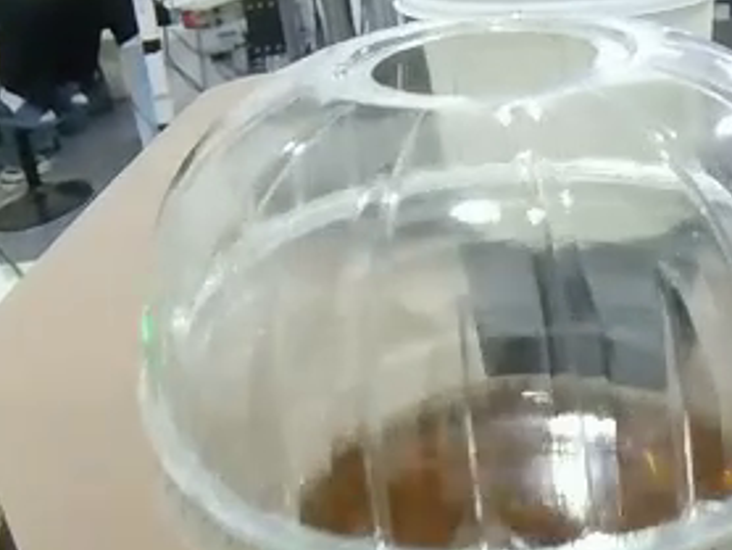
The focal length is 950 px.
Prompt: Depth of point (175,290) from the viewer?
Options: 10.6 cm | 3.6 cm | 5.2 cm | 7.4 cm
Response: 10.6 cm

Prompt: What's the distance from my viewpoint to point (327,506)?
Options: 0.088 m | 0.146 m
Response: 0.088 m

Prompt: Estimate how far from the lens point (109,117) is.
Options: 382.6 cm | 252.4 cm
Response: 382.6 cm

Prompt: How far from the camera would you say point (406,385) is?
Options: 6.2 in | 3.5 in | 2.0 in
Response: 3.5 in

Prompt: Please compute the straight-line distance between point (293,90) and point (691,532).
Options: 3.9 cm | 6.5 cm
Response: 6.5 cm

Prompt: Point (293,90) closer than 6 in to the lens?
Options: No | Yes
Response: Yes

